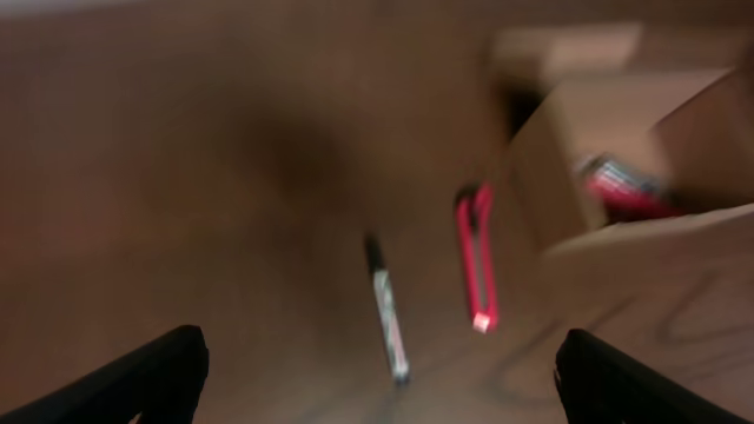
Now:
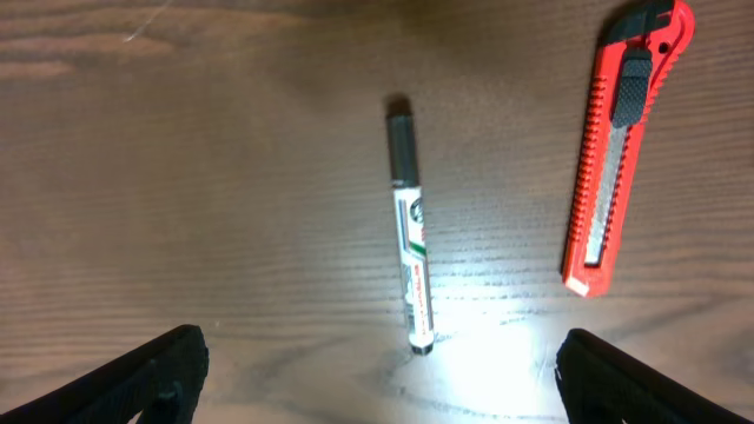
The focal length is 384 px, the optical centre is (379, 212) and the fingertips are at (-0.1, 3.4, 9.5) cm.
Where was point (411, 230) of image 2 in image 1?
[386, 297]
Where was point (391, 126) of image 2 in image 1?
[368, 243]
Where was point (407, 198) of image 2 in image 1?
[381, 277]
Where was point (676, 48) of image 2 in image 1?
[486, 204]
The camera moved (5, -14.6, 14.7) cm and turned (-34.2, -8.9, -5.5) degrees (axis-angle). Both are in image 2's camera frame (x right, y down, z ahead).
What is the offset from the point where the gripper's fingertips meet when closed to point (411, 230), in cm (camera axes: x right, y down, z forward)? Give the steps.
In image 1: (386, 297)
Lens distortion: small
Corrected for the turn = (386, 297) rotated by (34.2, 8.9, 5.5) degrees = (453, 62)
Shift in y = 62 − 230 = -168 px
Pixels from centre = 62 − 212 = -150 px
Depth = (focal length × move down − pixels from centre × move ahead) ÷ shift = (384 × (-14.6) − (-150) × 14.7) ÷ (-168) = (-5606.4 − (-2205)) ÷ (-168) = -3401.4 ÷ (-168) = 20.2 cm
Right of the camera = (x − centre x) × depth ÷ focal length = (411 − 379) × 20.2 ÷ 384 = 1.7 cm
Down from the camera = (y − centre y) × depth ÷ focal length = (230 − 212) × 20.2 ÷ 384 = 0.9 cm
From the fingertips = (right, down, depth) − fingertips = (1.7, 0.9, 20.2) − (-0.1, 3.4, 9.5) = (1.8, -2.5, 10.7) cm
Would the fingertips close on that exact spot? no
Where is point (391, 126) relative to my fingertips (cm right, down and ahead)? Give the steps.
In image 1: (368, 243)
Lens distortion: small
Corrected for the turn = (368, 243) rotated by (34.2, 8.9, 5.5) degrees = (442, -5)
Shift in y = -5 − 126 = -131 px
Pixels from centre = -5 − 212 = -217 px
Depth = (focal length × move down − pixels from centre × move ahead) ÷ shift = (384 × (-14.6) − (-217) × 14.7) ÷ (-131) = (-5606.4 − (-3189.9)) ÷ (-131) = -2416.5 ÷ (-131) = 18.4 cm
Right of the camera = (x − centre x) × depth ÷ focal length = (391 − 379) × 18.4 ÷ 384 = 0.6 cm
Down from the camera = (y − centre y) × depth ÷ focal length = (126 − 212) × 18.4 ÷ 384 = -4.1 cm
From the fingertips = (right, down, depth) − fingertips = (0.6, -4.1, 18.4) − (-0.1, 3.4, 9.5) = (0.7, -7.5, 8.9) cm
Would the fingertips close on that exact spot? no
